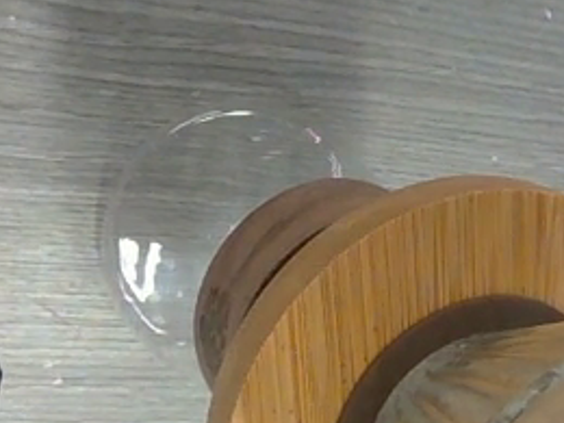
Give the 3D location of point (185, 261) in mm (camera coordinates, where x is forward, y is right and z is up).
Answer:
(304, -31, -16)

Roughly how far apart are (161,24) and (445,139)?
0.352ft

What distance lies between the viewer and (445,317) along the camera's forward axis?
0.167 meters

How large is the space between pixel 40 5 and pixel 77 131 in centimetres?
3.8

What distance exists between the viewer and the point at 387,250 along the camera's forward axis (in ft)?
0.523

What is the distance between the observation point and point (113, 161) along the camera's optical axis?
0.941 feet

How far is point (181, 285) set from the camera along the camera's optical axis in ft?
1.002

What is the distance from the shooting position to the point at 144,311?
30.3 cm

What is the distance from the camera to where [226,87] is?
0.294 metres

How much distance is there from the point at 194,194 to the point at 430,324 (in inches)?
5.74

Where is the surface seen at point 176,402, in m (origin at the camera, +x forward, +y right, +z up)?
(0.315, -0.036, -0.065)

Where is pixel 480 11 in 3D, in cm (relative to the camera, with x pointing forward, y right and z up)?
(31.9, 6.7, 6.7)

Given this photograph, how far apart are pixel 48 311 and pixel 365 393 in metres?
0.154

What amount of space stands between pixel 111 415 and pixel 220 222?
7.4 cm

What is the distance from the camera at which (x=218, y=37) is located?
0.289 m

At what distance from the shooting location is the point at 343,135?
312 mm

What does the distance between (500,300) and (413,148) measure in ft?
0.516

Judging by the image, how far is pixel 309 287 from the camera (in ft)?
0.512
